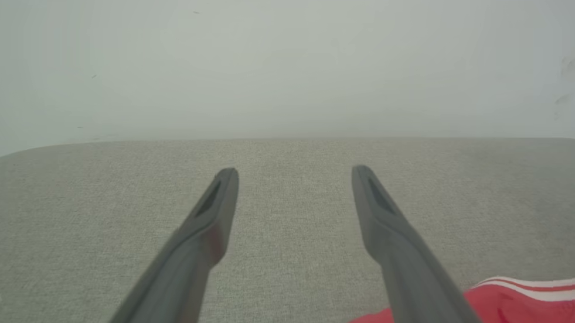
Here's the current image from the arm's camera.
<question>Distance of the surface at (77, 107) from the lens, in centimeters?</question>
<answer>60.4 cm</answer>
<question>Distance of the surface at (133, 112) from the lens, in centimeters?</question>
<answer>61.6 cm</answer>
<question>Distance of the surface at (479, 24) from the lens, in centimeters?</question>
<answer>54.5 cm</answer>
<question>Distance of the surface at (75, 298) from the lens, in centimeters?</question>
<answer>23.1 cm</answer>
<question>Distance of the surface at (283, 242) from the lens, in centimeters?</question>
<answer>27.5 cm</answer>
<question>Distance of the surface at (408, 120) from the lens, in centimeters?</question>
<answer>65.9 cm</answer>
